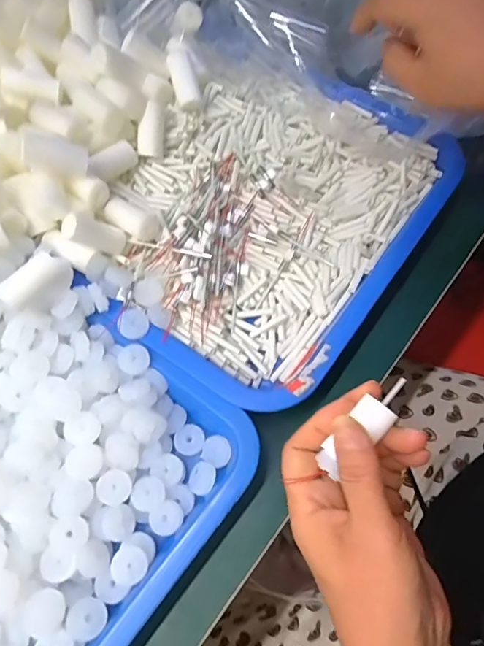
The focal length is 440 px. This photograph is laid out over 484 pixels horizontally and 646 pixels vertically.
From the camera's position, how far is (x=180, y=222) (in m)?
0.342

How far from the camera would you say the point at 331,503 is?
228 mm

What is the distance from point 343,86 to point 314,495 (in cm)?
35.6

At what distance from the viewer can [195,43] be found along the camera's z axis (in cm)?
39.4

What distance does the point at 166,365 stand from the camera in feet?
0.999

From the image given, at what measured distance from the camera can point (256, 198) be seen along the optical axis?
0.363m

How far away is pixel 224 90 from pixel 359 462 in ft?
1.109

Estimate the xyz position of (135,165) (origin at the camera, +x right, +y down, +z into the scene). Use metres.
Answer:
(-0.085, -0.125, 0.367)

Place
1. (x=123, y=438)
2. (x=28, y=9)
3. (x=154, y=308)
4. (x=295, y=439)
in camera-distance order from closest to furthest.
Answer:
(x=295, y=439)
(x=123, y=438)
(x=154, y=308)
(x=28, y=9)

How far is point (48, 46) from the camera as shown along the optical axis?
37.9cm

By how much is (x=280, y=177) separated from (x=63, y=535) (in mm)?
296

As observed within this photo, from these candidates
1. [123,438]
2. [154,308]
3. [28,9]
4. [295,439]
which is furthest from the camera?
[28,9]

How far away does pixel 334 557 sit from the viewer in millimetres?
205

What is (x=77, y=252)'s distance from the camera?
1.070 ft

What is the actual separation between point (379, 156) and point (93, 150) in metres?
0.230

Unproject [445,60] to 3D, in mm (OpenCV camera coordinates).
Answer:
(126, -161, 280)

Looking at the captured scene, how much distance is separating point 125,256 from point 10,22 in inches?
8.19

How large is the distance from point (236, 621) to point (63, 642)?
0.375 m

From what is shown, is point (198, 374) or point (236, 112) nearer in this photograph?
point (198, 374)

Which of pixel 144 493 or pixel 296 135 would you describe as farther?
pixel 296 135

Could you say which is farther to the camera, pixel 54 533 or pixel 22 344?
pixel 22 344

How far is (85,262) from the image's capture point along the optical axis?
327mm

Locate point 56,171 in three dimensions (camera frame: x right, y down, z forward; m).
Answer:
(-0.127, -0.103, 0.318)
